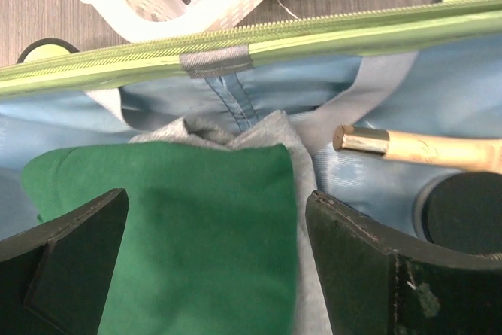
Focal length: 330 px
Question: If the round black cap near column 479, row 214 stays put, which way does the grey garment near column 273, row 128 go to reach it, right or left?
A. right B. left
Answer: A

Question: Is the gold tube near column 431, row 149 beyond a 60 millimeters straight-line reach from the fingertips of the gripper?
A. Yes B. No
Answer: A

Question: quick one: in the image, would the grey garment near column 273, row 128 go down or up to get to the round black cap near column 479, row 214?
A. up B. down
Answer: B

